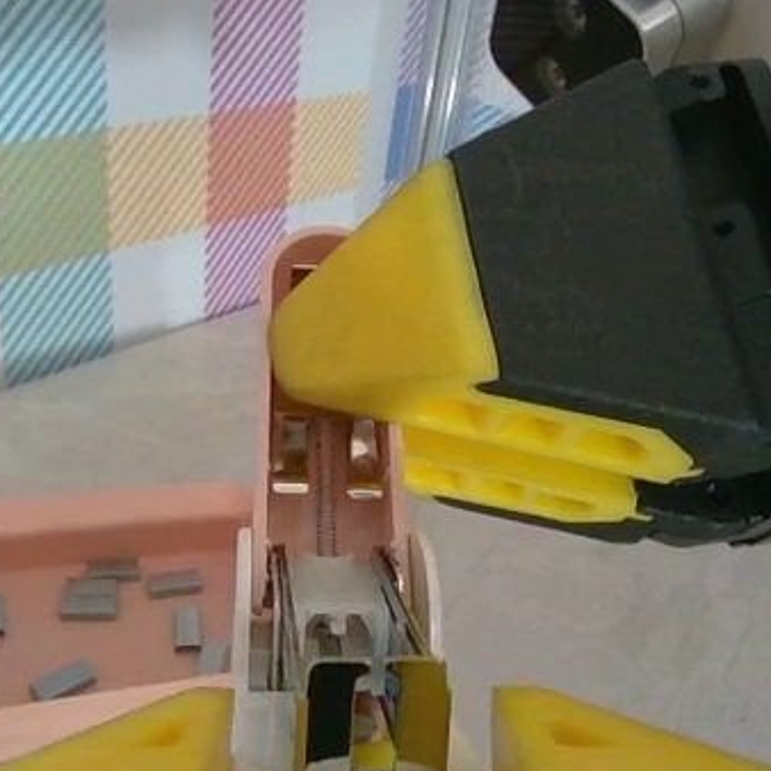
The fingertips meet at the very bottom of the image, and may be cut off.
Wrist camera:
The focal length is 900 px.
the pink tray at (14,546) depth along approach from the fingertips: 313 millimeters.
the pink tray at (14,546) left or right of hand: Left.
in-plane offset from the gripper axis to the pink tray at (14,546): Left by 177 millimeters; down by 197 millimeters.
